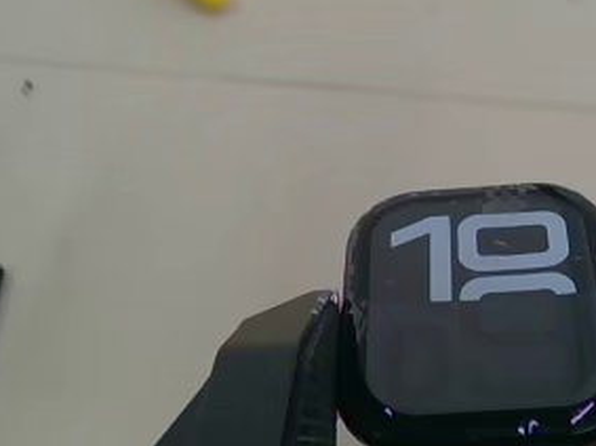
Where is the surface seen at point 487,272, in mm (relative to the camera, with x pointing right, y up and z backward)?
(23, -6, -98)

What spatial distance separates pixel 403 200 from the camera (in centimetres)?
10.8

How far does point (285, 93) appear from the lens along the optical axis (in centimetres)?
29.5

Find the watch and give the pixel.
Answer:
(487, 320)

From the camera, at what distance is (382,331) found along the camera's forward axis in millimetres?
97

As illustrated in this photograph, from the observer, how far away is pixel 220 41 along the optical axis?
319mm

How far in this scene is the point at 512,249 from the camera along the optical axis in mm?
99

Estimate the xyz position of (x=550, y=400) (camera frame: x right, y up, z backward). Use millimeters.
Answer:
(28, -19, -88)

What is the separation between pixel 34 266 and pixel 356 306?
0.178 metres

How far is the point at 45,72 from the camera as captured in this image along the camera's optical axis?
31.9 cm

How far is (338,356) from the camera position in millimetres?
97

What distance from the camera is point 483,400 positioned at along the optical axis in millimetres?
89
